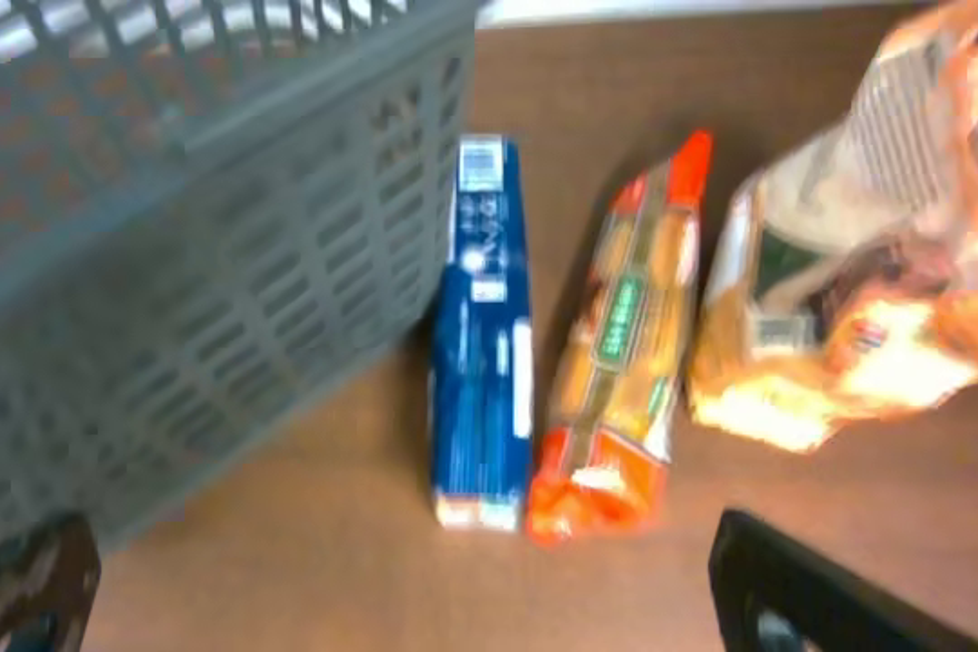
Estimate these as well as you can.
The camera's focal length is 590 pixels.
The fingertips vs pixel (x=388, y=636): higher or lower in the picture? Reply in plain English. In the picture, the fingertips appear higher than pixel (x=388, y=636).
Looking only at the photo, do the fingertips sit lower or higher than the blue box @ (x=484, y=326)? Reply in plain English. The fingertips are lower in the photo.
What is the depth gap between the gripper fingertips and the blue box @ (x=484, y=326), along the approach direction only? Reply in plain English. The fingertips would come level with the blue box @ (x=484, y=326) after a forward move of 0.267m.
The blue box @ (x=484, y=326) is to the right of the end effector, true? Yep.
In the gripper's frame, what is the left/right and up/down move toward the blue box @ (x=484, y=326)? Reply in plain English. To line the gripper up with the blue box @ (x=484, y=326) in its own frame, it should move 0.044m to the right and 0.085m down.
